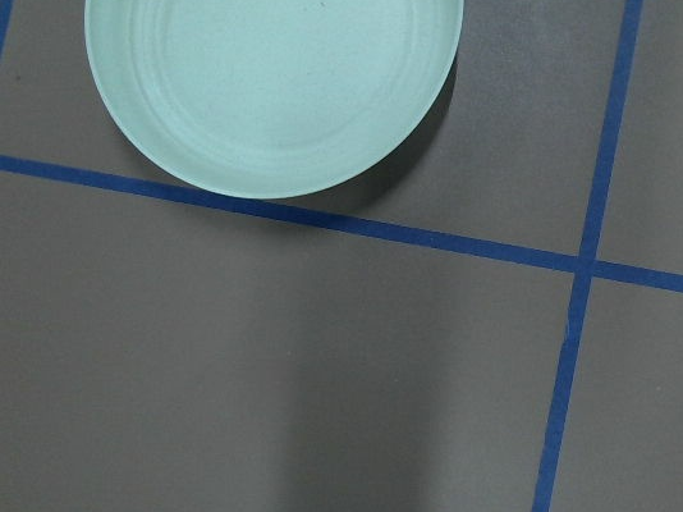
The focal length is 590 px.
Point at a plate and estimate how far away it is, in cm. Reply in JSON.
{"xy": [257, 90], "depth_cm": 36.8}
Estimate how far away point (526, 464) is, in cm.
35.2
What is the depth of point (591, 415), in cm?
34.9
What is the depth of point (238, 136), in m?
0.366
